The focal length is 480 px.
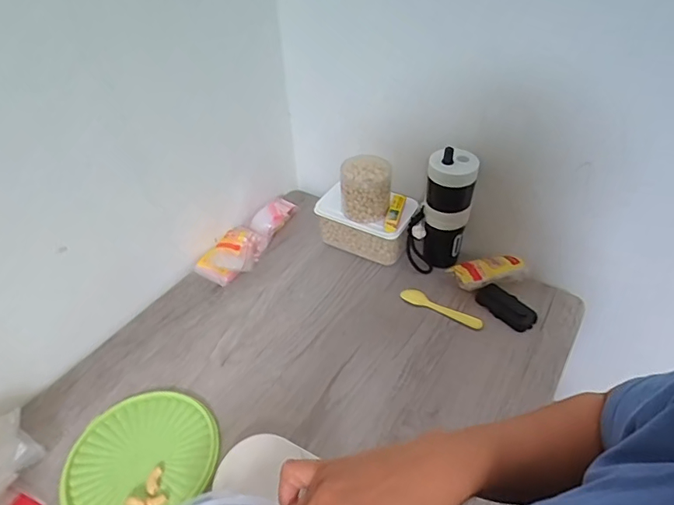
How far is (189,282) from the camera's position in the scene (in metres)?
0.916

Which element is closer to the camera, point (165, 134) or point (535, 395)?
point (535, 395)

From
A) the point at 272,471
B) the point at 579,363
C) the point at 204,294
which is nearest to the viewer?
the point at 272,471

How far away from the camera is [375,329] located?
0.834 meters

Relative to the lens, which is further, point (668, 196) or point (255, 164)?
point (255, 164)

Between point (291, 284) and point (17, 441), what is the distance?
47.0 cm

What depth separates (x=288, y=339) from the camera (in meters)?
0.841

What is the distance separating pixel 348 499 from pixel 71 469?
0.552 metres

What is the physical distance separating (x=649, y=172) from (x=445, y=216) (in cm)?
31.8

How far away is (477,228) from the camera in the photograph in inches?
37.30

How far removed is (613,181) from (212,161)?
0.785 meters

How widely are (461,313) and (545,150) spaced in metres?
0.329

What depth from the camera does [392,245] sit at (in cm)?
91.5

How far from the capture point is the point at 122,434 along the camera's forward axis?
710 mm

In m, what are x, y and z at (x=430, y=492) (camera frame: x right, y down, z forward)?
(0.058, 0.151, 0.301)

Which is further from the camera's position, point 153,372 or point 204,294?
point 204,294

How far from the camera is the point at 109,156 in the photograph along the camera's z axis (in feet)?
3.348

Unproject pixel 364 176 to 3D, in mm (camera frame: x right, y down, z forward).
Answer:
(51, -137, 865)

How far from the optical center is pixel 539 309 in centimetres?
85.0

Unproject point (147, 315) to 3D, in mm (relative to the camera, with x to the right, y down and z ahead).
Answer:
(-345, 114, 880)

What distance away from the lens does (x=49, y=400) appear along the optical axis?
774 mm

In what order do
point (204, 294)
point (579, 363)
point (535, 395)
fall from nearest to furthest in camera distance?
point (535, 395)
point (204, 294)
point (579, 363)

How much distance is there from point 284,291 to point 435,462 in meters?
0.610
